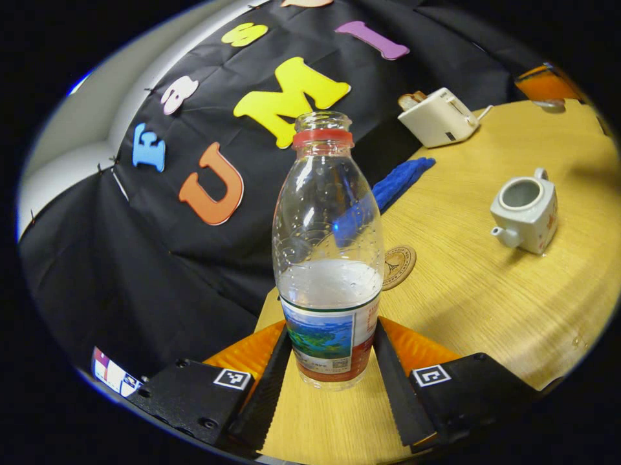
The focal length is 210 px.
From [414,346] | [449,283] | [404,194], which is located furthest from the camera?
[404,194]

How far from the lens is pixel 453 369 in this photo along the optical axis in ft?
0.17

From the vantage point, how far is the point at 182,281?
713 mm

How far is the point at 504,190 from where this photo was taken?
4.64 inches

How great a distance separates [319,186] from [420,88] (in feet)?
2.47

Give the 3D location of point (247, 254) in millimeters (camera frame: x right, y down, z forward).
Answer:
(-235, 92, 736)

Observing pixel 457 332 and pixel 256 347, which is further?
pixel 457 332

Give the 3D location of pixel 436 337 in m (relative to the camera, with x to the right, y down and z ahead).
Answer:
(0.113, 0.110, 0.140)

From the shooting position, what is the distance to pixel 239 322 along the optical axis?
74.4 centimetres

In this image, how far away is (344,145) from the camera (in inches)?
3.86

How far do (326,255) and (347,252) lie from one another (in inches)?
0.40

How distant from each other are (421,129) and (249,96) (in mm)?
558

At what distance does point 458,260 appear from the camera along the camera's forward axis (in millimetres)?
192

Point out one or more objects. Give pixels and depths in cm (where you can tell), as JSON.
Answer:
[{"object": "teapot", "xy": [524, 208]}, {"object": "water bottle", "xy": [328, 258]}, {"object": "round coaster", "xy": [398, 266], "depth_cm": 27.5}]

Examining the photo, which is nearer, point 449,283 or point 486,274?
point 486,274

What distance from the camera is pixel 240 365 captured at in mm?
79

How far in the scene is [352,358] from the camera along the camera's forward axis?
0.345 feet

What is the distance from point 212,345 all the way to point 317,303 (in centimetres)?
79.7
